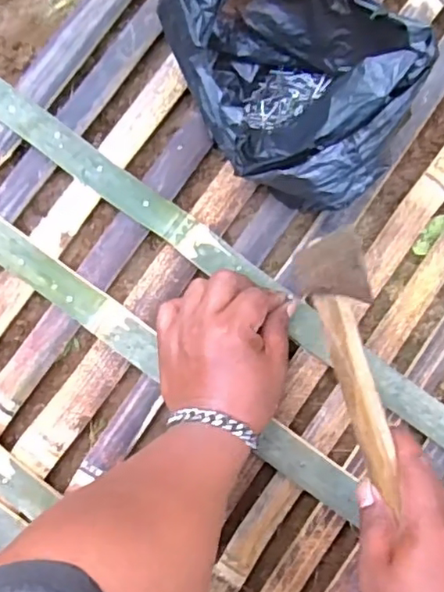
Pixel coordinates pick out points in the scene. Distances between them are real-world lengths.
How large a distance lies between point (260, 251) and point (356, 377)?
15.9 centimetres

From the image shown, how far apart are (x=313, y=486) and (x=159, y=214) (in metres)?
0.25

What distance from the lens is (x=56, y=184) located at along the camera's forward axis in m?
0.51

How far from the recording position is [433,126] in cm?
54.1

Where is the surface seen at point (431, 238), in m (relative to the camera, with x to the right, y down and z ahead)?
(0.179, -0.049, 0.526)

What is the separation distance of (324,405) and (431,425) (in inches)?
3.37

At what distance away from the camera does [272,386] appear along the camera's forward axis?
1.426ft

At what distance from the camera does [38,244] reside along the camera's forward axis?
1.621 feet

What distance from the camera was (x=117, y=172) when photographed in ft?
1.63

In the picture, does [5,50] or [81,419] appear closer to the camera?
[81,419]

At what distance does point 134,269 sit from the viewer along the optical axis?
19.97 inches

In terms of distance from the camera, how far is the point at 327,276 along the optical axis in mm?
384

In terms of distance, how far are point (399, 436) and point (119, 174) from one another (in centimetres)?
29.4

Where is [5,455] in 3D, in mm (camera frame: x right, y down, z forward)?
(-170, 126, 468)

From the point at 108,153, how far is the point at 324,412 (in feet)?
0.91

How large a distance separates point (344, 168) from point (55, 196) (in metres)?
0.25

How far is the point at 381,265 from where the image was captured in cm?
51.2

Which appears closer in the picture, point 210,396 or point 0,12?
point 210,396

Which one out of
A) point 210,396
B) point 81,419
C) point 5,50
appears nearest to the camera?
point 210,396

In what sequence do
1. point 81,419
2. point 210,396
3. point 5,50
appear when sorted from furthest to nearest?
point 5,50
point 81,419
point 210,396

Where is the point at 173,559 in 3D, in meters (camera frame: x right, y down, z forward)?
(-0.023, 0.126, 0.284)

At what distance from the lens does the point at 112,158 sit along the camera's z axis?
0.50 m

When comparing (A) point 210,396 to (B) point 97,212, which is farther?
(B) point 97,212
